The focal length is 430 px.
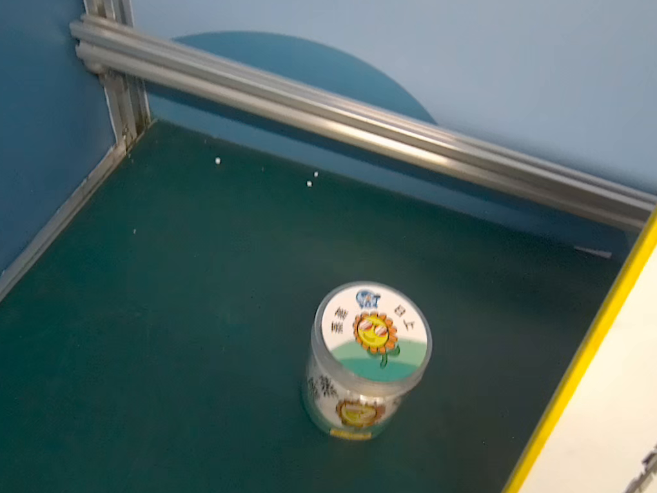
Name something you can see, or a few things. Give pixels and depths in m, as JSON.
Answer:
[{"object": "round labelled jar", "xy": [367, 359], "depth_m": 0.270}]

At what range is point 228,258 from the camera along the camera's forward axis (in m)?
0.419

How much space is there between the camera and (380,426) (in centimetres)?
31.2

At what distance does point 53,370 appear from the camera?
1.051 ft

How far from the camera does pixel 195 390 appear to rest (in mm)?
326

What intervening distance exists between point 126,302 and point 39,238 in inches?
6.41

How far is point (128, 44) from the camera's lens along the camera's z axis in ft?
1.544

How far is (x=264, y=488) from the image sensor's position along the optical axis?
284 millimetres

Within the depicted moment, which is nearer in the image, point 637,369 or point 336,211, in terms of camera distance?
point 637,369

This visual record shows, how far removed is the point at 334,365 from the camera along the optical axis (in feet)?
0.883

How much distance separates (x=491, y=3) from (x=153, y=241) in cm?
37.0

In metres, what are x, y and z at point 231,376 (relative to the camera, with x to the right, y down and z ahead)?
(-0.077, 0.099, 0.337)

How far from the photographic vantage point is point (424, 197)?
54.1 cm

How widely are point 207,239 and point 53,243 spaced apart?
13.0 cm

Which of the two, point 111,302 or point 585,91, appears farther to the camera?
point 585,91

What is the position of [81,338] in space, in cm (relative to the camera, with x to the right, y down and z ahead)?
(-19.3, 7.0, 34.1)

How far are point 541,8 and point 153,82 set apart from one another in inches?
15.92

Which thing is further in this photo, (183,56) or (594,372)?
(183,56)
